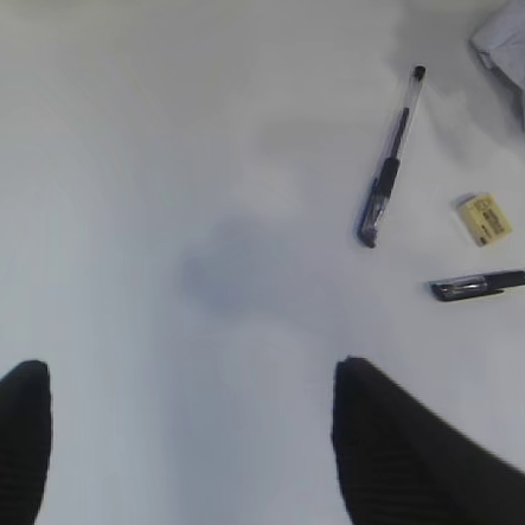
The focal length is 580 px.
Euclidean distance, fingertips → the pen located at [390, 173]? Give it in millimetres. Answer in JSON.

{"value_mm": 327}

Euclidean distance, fingertips → the eraser located at [485, 217]? Give it in millimetres. Answer in JSON.

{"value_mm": 352}

